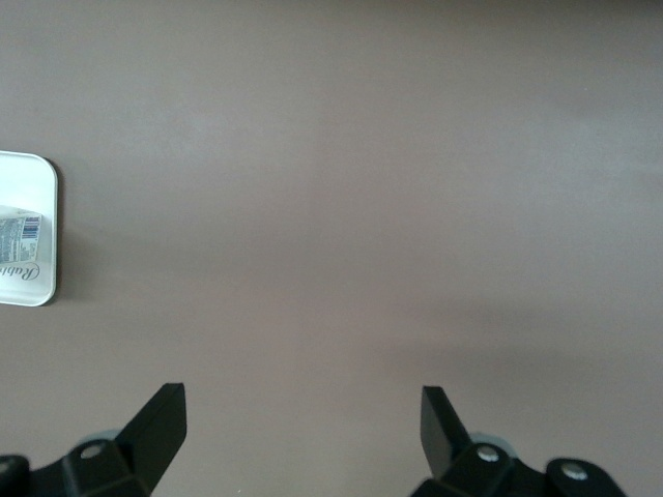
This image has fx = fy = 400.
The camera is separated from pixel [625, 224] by 55.7 cm.
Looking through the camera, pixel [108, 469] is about 10.0 cm away.
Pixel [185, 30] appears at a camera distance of 53.9 cm.
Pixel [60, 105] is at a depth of 55.7 cm.
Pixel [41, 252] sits 57.7 cm from the camera.
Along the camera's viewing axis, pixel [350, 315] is 58.5 cm out.
